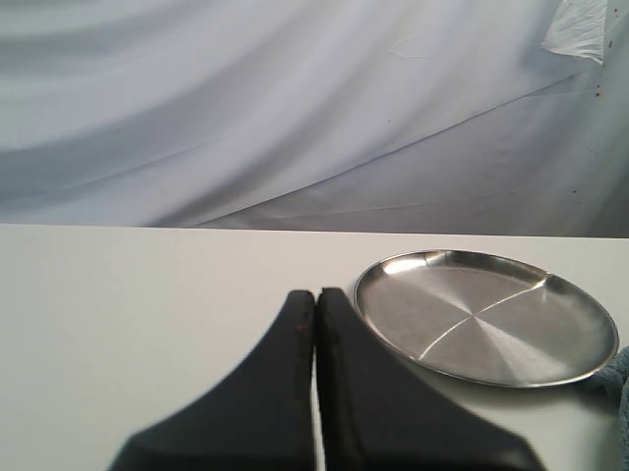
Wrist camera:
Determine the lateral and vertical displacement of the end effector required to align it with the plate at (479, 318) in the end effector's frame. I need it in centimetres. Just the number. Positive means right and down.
16.2, 19.3
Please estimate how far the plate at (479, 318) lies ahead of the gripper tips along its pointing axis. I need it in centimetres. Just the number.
31.2
